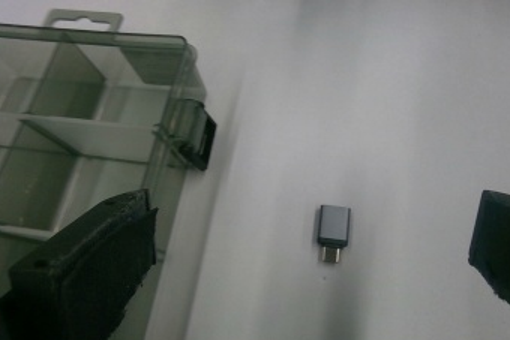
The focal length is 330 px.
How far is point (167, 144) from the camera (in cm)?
14.1
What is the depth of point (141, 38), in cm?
15.6
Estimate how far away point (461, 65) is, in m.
0.190
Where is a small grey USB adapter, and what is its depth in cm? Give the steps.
Pixel: (333, 237)
Opposite edges: (331, 262), (335, 207)
Apparent size = sqrt((335 - 331)^2 + (262 - 207)^2) = 55 px
True size ≈ 2.7 cm
Depth = focal length * true size / apparent size = 330 * 2.7 / 55 = 16.2 cm
